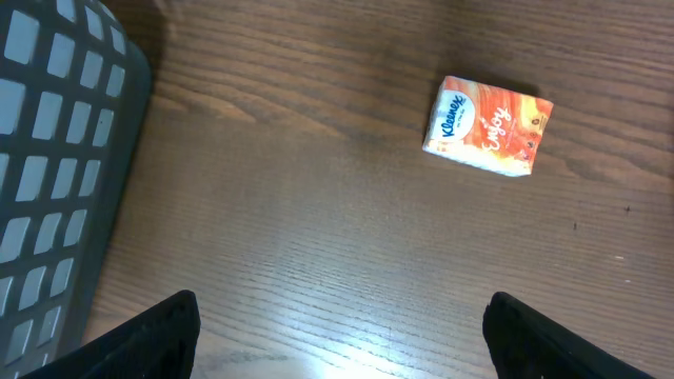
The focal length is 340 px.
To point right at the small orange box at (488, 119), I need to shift 10 centimeters to the right and 1 centimeter up.
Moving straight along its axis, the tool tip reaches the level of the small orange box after 16 centimeters.
